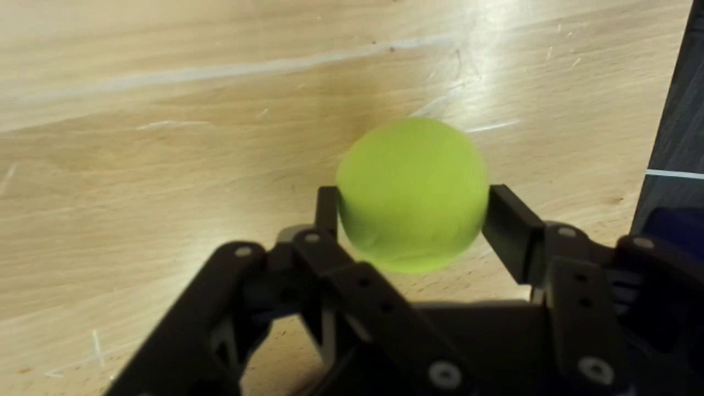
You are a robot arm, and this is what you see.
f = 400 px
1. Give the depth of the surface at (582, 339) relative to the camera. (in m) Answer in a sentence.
Measured from the camera, the surface at (582, 339) is 0.075 m away.
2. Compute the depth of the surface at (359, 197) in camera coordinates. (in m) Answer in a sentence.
The depth of the surface at (359, 197) is 0.152 m.
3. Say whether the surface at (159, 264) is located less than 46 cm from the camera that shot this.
Yes.
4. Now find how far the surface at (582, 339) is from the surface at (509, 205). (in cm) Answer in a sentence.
Measured in 3D, the distance from the surface at (509, 205) to the surface at (582, 339) is 7.5 cm.
